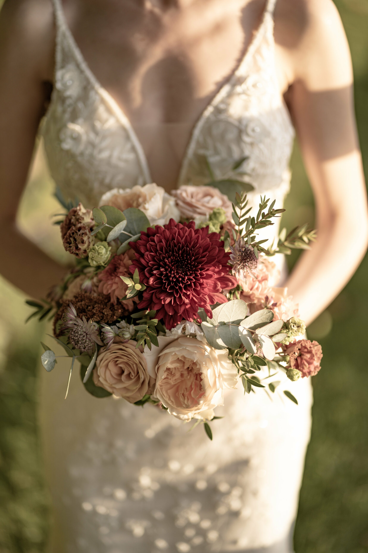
[request] To pick up the bridal bouquet at pixel <177, 299>, how wide is it across? I need it in inches. No need to be exact. Say it as you would aloud.
[reply] Eleven inches
[request] Quick check: width of the white rose at pixel <192, 378>? I need it in inches. No need to be exact. Say it as you would aloud.
[reply] Four inches
